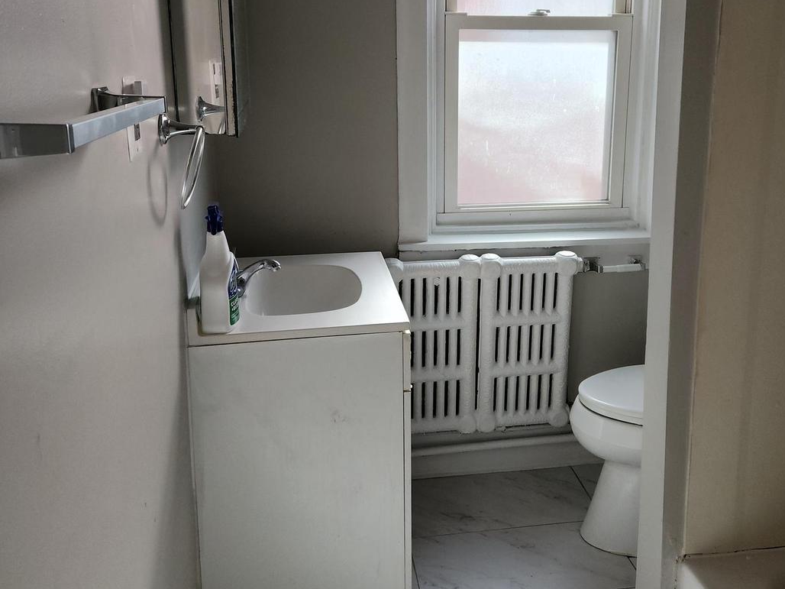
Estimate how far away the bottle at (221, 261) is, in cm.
163.2
